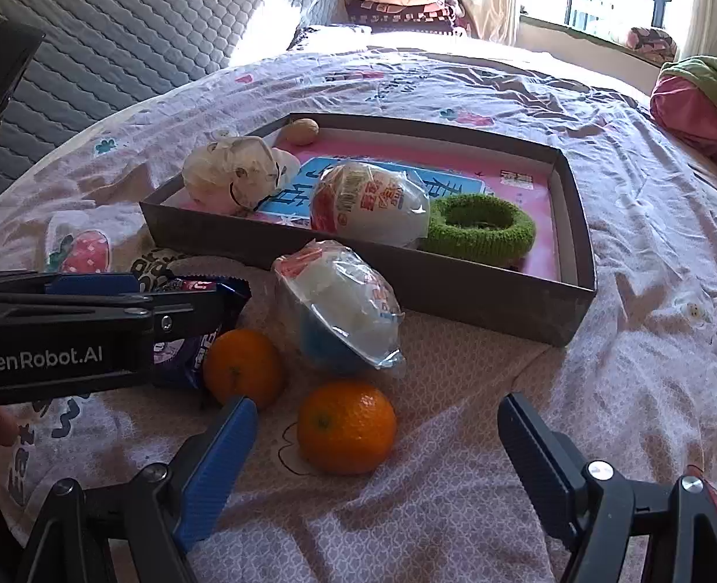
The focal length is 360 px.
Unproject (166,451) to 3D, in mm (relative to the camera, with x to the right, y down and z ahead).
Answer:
(-87, 70, 131)

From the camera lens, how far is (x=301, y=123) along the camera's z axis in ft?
1.150

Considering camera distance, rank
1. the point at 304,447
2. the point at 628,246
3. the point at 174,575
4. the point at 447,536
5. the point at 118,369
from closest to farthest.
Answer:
the point at 174,575 < the point at 118,369 < the point at 447,536 < the point at 304,447 < the point at 628,246

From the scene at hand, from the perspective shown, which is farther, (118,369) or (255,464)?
(255,464)

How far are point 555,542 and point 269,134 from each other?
41.2cm

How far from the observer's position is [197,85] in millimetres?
642

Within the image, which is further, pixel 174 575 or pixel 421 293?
pixel 421 293

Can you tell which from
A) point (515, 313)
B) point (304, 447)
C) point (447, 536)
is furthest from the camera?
point (515, 313)

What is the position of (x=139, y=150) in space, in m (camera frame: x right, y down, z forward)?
(-0.301, -0.193, 0.394)

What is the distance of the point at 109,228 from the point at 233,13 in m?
1.022

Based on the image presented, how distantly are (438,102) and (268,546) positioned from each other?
1.811ft

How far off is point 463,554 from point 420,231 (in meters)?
0.151

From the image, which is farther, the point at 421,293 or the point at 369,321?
the point at 421,293

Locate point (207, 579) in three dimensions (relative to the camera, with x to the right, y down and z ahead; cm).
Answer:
(-5.9, 10.6, 9.1)

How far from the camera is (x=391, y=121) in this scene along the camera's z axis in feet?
1.134

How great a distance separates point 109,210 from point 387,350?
32.7cm

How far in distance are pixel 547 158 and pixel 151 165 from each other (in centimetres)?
41.4

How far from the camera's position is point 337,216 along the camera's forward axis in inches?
7.22

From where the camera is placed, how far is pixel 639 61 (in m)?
1.631

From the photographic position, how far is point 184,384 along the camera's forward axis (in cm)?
14.7

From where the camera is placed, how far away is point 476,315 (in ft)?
0.567

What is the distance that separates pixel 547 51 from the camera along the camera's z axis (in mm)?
1939

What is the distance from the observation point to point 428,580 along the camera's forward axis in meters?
0.093
